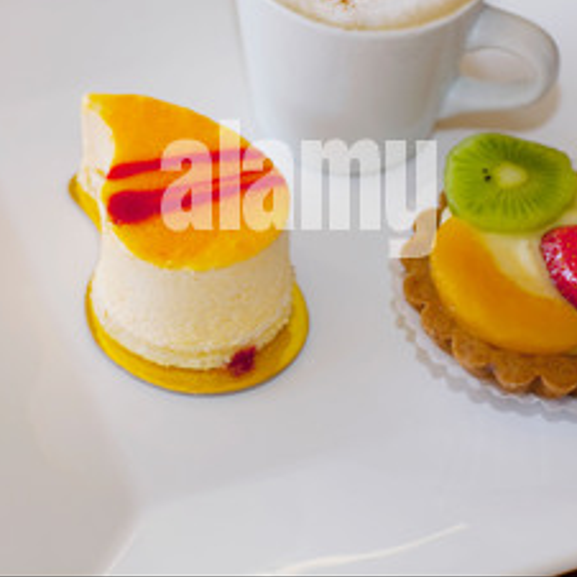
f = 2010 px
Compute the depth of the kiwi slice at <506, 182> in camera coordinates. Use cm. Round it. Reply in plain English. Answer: As far as I can tell, the kiwi slice at <506, 182> is 59 cm from the camera.
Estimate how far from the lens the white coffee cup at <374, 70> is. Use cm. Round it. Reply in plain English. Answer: From the lens, the white coffee cup at <374, 70> is about 60 cm away.
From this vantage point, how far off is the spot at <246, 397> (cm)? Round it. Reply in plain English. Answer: The spot at <246, 397> has a depth from the camera of 58 cm.
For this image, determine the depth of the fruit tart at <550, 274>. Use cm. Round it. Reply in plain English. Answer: The fruit tart at <550, 274> sits 57 cm from the camera.
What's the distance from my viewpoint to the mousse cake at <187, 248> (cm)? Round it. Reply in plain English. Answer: The distance from the camera to the mousse cake at <187, 248> is 56 cm.
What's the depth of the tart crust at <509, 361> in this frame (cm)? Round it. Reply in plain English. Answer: The depth of the tart crust at <509, 361> is 57 cm.
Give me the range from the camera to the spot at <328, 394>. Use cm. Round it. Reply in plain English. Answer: From where the picture was taken, the spot at <328, 394> is about 58 cm away.
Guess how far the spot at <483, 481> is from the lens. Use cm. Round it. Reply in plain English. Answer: The camera depth at the spot at <483, 481> is 56 cm.
